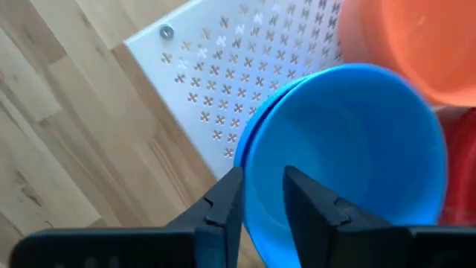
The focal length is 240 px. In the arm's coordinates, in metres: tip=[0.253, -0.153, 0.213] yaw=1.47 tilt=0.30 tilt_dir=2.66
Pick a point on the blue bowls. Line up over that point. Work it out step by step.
Blue bowls: at (349, 149)
Spot straight below the gripper: (230, 134)
Gap right in the image ≈ 0.076 m
Gap up in the image ≈ 0.004 m
Image right, in the arm's axes = (cos(yaw), sin(yaw)) = (cos(1.47), sin(1.47)) = (0.101, 0.995)
Image up, in the arm's axes = (-sin(yaw), cos(yaw)) = (-0.995, 0.101)
Move = gap right · image right + gap up · image up = 0.076 · (0.101, 0.995) + 0.004 · (-0.995, 0.101) = (0.004, 0.076) m
New position = tip + move = (0.253, -0.153) + (0.004, 0.076) = (0.257, -0.077) m
Length of the move = √(0.004² + 0.076²) = 0.076 m
Lined up before the move (within 0.02 m)? 0.076 ≥ 0.02, so no
